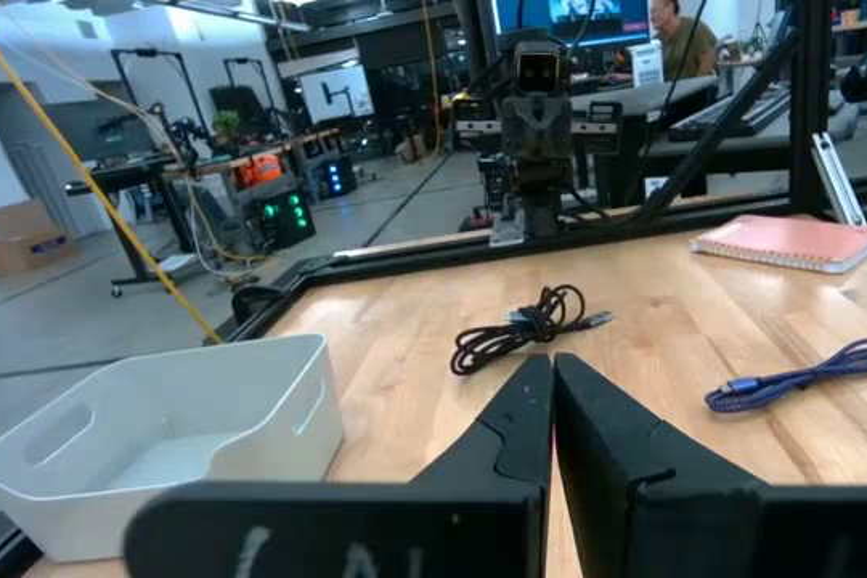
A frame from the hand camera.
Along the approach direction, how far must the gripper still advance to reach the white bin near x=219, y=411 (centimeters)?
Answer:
27.6 centimeters
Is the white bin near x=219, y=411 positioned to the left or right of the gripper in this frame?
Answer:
left
